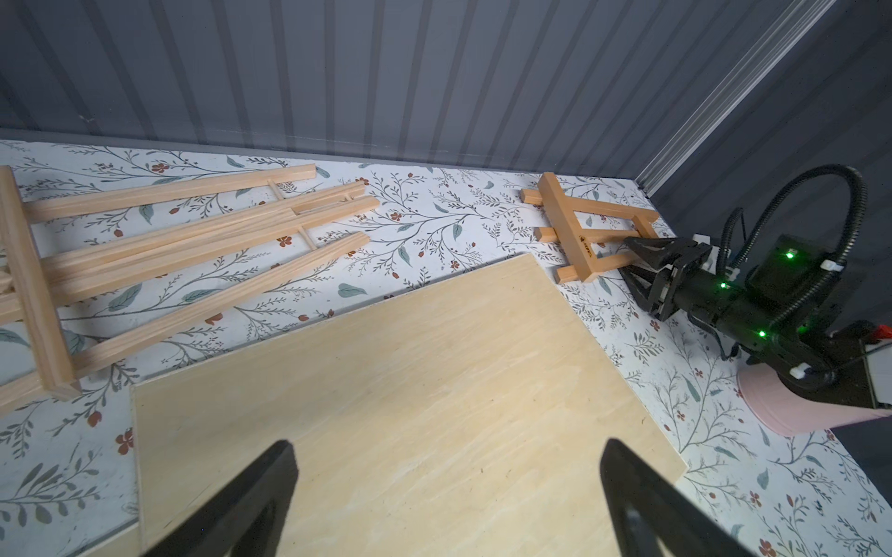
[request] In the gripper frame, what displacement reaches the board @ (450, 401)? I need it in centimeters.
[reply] right 0.5 cm / down 16.0 cm / forward 16.8 cm
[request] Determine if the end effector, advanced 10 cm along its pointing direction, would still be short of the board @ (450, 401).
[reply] yes
